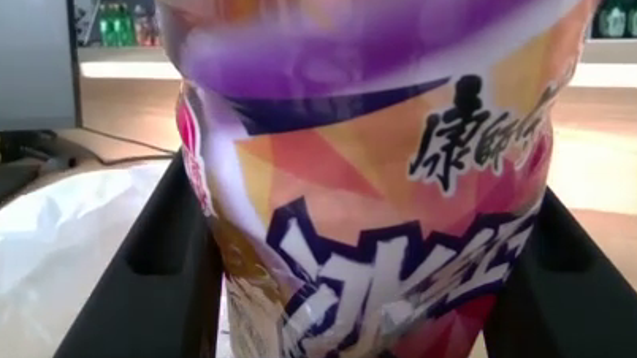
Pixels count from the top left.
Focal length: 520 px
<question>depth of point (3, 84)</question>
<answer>Relative to the camera, point (3, 84) sits at a depth of 616 millimeters.</answer>
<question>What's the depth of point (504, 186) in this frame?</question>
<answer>Point (504, 186) has a depth from the camera of 71 millimeters.</answer>
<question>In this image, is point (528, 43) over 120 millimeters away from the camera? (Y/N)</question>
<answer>N.</answer>
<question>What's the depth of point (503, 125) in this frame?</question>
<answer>The estimated depth of point (503, 125) from the camera is 65 millimeters.</answer>
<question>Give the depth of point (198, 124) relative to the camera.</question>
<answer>Measured from the camera, point (198, 124) is 72 millimeters away.</answer>
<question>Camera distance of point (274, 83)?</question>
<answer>From the lens, point (274, 83) is about 60 millimeters away.</answer>
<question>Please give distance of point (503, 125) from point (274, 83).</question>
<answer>The distance of point (503, 125) from point (274, 83) is about 29 millimeters.</answer>
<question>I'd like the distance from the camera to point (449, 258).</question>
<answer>From where the picture was taken, point (449, 258) is about 75 millimeters away.</answer>
